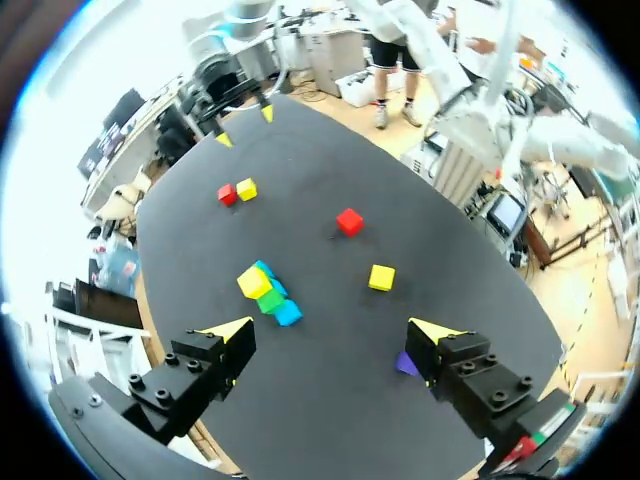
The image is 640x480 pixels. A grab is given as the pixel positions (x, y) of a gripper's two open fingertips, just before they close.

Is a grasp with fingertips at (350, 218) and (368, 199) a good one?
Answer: No

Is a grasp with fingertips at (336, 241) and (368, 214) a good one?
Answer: Yes

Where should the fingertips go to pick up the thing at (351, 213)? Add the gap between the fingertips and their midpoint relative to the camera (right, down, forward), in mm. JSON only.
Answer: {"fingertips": [[335, 238], [364, 213]], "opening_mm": 69, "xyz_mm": [35, -33, 360]}

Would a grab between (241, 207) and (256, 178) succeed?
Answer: Yes

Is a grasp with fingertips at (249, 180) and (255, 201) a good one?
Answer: Yes

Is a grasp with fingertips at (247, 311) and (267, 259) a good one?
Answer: Yes

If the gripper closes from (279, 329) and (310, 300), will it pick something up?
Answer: No

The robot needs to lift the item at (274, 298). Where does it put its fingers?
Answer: [[248, 304], [280, 278]]

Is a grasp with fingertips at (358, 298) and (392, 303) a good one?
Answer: No

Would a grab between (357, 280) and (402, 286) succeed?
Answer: Yes

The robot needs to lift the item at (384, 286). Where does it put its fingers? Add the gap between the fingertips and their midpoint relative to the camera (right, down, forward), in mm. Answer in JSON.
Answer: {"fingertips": [[364, 276], [397, 283]], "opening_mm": 53, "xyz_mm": [79, 56, 319]}

